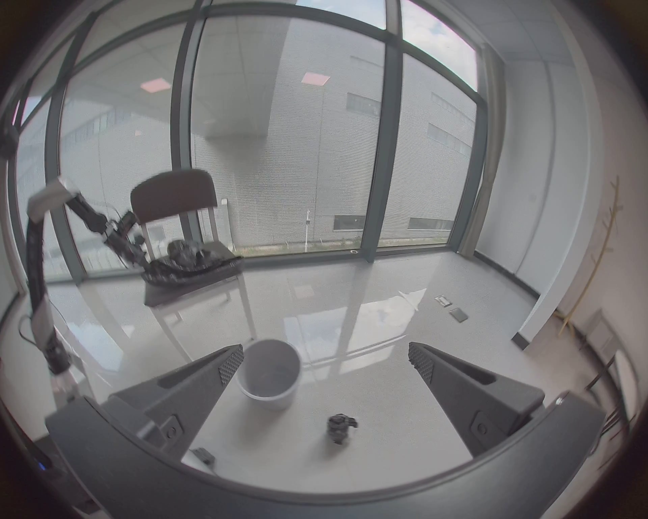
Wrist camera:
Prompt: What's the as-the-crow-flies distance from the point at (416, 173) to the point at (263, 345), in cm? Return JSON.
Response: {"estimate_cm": 185.2}

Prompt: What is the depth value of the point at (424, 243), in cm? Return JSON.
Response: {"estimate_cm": 198.4}

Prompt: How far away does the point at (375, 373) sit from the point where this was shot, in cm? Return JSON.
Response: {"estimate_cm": 71.5}

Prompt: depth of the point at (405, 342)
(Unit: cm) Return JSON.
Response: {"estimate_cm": 86.9}

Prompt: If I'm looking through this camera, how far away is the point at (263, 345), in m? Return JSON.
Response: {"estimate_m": 0.578}

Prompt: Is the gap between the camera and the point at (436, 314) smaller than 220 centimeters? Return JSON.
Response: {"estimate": true}

